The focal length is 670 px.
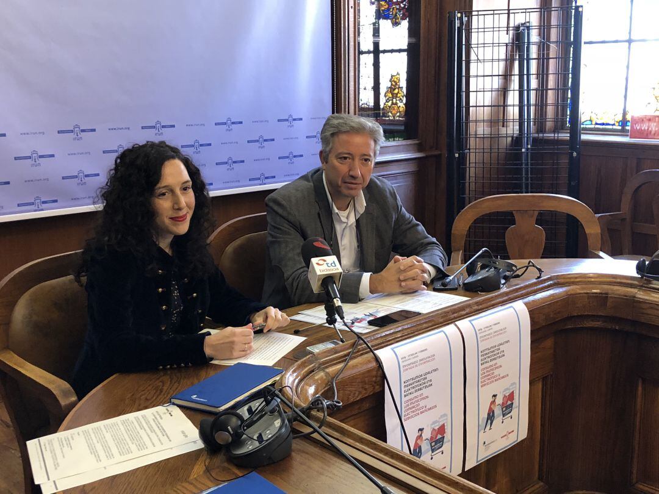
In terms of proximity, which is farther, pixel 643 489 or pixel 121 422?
pixel 643 489

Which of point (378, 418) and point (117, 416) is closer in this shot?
point (117, 416)

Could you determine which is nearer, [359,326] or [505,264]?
[359,326]

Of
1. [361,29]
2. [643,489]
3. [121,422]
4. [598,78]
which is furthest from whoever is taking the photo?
[598,78]

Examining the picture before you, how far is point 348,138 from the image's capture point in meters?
2.14

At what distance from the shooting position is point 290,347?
1381mm

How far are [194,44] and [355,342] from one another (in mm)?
1925

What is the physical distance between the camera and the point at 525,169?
163 inches

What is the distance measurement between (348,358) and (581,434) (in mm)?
855

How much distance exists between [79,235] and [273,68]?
3.89 feet

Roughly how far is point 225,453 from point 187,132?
2.11 metres

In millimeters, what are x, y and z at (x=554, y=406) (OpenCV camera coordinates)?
(603, 426, 1778)

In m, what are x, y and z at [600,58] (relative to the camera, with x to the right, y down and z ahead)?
(1.76, -1.22, 4.31)

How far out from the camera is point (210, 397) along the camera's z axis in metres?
1.11

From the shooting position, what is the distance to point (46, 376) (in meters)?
1.46

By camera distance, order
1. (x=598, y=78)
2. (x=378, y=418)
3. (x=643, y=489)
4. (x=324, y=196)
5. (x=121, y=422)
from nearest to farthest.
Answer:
(x=121, y=422), (x=378, y=418), (x=643, y=489), (x=324, y=196), (x=598, y=78)

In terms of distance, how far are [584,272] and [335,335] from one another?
31.1 inches

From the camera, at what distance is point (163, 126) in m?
2.76

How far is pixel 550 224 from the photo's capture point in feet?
13.8

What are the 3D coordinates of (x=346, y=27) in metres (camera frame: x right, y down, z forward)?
(0.09, -1.14, 3.45)

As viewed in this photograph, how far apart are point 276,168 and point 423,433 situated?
6.71ft

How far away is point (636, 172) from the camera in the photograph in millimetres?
3906

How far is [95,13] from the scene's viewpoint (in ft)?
8.12
